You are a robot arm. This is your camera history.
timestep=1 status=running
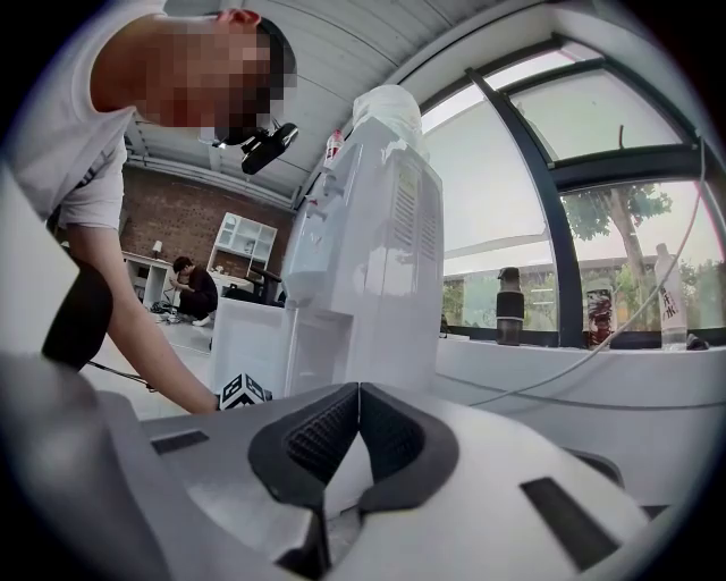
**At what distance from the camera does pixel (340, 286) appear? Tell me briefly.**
Approximately 224 mm.

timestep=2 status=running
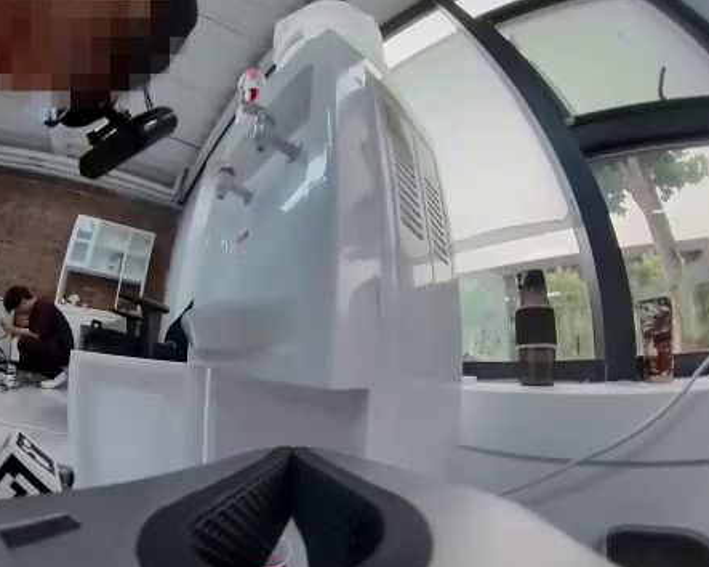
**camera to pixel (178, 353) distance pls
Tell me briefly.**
The depth is 956 mm.

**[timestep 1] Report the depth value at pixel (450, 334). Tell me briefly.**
627 mm from the camera.

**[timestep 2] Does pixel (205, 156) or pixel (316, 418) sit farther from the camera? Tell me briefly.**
Probably pixel (205, 156).

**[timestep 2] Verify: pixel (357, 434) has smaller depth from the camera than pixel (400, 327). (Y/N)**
Y

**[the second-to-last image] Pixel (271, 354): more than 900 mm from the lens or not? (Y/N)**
N

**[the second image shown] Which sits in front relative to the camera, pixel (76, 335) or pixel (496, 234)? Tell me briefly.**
Looks like pixel (496, 234).

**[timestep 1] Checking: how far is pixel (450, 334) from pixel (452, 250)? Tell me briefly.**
Just about 442 mm.

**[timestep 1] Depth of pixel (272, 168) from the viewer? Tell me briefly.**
Depth: 2575 mm.

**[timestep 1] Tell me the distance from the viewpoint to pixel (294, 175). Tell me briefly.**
It's 2780 mm away.

